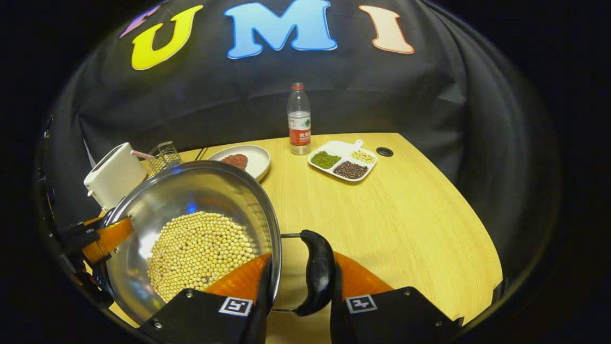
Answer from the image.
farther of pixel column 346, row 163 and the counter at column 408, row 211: Pixel column 346, row 163
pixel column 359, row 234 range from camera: 27 cm
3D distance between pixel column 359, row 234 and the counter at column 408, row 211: 13 cm
